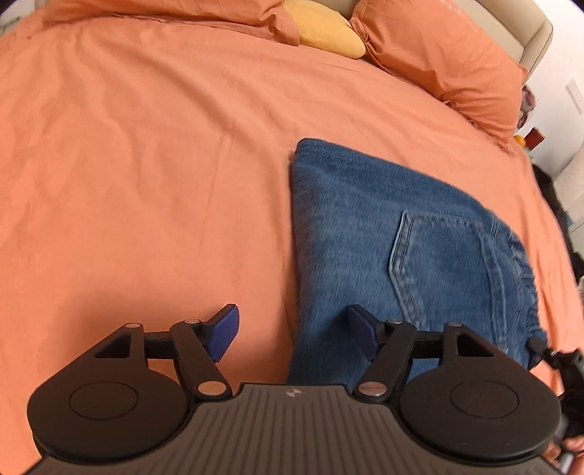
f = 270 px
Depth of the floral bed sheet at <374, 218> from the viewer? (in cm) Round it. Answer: I can't spot any floral bed sheet.
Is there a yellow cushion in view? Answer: Yes.
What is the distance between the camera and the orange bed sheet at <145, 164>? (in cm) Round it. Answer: 21 centimetres.
